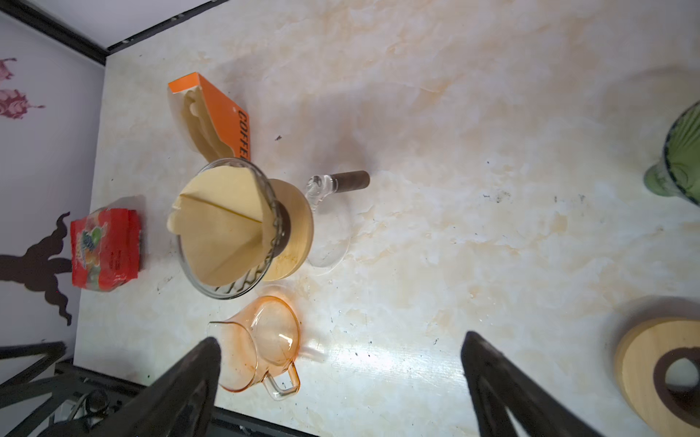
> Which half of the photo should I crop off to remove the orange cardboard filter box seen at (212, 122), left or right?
left
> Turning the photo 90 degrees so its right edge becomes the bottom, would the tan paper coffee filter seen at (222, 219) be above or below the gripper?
above
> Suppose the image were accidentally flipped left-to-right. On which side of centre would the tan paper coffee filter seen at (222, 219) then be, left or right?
right
